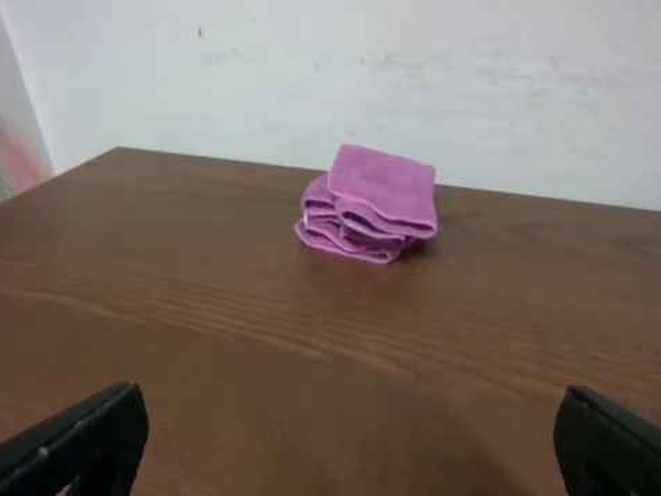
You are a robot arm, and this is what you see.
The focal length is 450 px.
- How much farther into the scene does the spot at column 131, row 116 lie than the spot at column 474, row 447?
- roughly 47.5 cm
- How much farther into the scene does the spot at column 344, row 149 lie than the spot at column 351, row 339?
- roughly 13.4 cm
- How much farther into the scene does the spot at column 143, row 211 lie than the spot at column 485, row 372?
- roughly 22.6 cm
- How much distance lies between the spot at column 143, row 211 and the spot at column 485, row 372, point to point?
- roughly 43.0 cm
- What distance separates the spot at column 474, row 447 from the spot at column 131, row 116?
- roughly 71.7 cm
- How far apart, point to point, are the spot at column 351, row 339 and the spot at column 459, row 314?
- roughly 9.8 cm
- The spot at column 459, row 314 is how far from the camera?
- roughly 38.1 cm
